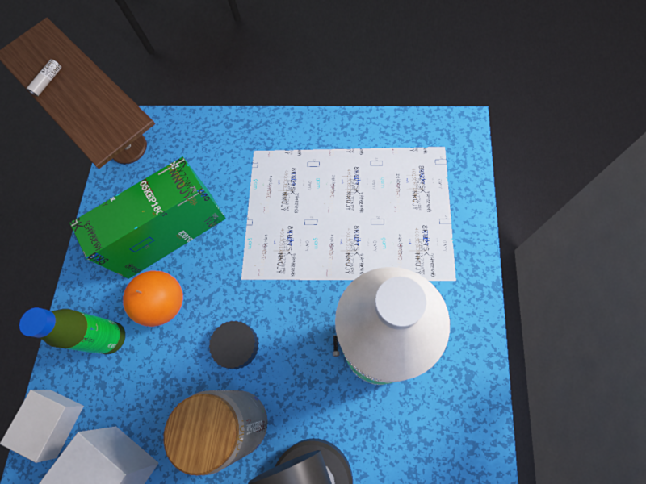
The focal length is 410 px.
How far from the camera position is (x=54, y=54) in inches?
21.98

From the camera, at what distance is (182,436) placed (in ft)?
1.292

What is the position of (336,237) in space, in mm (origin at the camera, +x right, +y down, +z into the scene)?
(19, -6, 596)

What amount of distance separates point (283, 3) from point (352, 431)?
174.5 centimetres

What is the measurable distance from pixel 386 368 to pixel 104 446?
36.8 cm

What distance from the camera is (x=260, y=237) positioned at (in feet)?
1.988

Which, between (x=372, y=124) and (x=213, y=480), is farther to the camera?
(x=372, y=124)

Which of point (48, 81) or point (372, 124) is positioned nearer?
point (48, 81)

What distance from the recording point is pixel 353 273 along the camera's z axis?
1.891 feet

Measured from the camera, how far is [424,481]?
1.590 ft

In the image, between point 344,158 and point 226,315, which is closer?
point 226,315

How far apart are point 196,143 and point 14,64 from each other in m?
0.253

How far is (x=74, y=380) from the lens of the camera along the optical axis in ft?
1.832

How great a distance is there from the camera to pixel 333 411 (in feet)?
1.700

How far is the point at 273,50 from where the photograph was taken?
164.8 centimetres

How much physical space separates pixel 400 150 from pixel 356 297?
390mm

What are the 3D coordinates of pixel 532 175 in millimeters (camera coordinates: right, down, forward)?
(696, -221, 1374)

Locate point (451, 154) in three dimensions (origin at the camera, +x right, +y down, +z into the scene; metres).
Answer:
(0.195, -0.133, 0.626)

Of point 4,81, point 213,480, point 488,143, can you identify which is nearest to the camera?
point 213,480

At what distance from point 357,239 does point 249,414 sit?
0.894ft

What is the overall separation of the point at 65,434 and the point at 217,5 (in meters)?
1.760

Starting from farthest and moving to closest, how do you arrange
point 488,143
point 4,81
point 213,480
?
point 4,81 → point 488,143 → point 213,480

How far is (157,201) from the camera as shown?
52.5 centimetres
